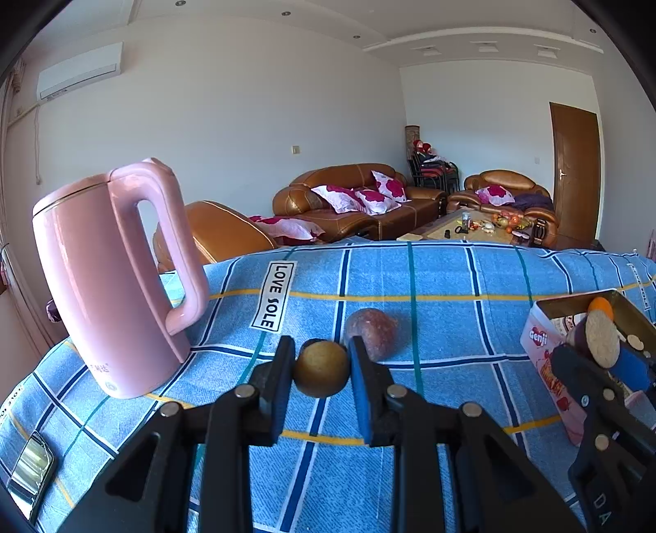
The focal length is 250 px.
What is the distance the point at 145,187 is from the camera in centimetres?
16.1

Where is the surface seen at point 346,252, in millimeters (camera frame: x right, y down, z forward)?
(32, -35, 314)

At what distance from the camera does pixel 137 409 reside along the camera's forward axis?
17.4cm

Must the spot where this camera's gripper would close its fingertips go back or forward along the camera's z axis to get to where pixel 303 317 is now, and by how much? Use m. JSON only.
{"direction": "forward", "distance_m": 0.135}

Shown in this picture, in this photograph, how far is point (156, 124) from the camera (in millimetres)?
1418

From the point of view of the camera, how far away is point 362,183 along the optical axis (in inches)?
107.18

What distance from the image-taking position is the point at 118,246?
6.55 inches

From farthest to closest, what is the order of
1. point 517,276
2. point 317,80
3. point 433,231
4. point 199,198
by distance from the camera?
1. point 317,80
2. point 199,198
3. point 433,231
4. point 517,276

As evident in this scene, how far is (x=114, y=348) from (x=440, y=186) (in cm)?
394.1

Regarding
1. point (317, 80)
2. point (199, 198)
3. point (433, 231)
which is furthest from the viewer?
point (317, 80)

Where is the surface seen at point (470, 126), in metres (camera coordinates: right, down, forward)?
(2.409, -2.486, 2.935)

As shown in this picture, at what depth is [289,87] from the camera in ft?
6.95

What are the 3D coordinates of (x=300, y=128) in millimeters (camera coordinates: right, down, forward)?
(-223, -1657, 2373)

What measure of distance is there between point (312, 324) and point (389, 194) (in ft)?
9.04

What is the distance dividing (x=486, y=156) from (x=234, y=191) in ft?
12.12

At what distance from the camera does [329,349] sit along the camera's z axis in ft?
0.35

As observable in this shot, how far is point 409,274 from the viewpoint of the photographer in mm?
275

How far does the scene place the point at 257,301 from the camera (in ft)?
0.95

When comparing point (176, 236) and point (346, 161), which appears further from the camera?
point (346, 161)

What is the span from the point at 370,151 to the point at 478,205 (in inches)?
65.20

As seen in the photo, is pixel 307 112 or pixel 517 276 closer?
pixel 517 276

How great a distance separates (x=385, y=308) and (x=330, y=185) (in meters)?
2.18

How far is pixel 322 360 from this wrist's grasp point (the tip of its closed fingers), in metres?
0.03

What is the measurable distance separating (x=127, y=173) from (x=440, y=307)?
331mm

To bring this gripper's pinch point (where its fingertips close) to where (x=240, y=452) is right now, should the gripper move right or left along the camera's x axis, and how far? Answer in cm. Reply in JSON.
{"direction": "left", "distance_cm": 2.1}

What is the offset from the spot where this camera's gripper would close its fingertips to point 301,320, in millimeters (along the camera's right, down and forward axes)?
(-20, 7, 133)

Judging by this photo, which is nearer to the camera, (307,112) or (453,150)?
(307,112)
